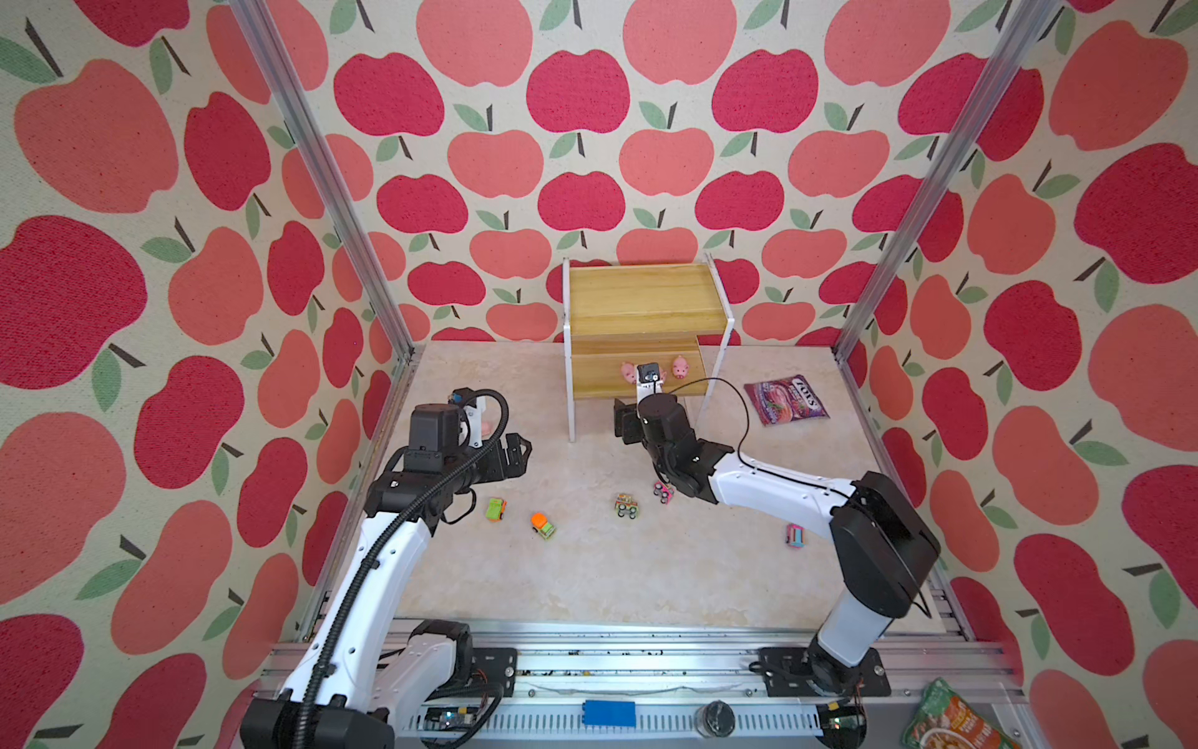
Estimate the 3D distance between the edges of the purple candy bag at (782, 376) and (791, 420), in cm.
11.9
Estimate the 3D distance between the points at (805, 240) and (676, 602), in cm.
82.0
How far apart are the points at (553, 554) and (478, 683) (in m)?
0.242
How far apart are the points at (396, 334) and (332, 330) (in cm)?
27.8
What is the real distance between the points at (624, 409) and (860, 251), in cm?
70.5
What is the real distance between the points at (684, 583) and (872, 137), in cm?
91.4
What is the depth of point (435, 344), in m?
1.258
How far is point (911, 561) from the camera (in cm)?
48.1
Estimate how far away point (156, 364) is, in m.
0.567
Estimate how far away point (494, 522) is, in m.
0.926
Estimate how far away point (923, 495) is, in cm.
95.9
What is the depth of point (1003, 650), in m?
0.778
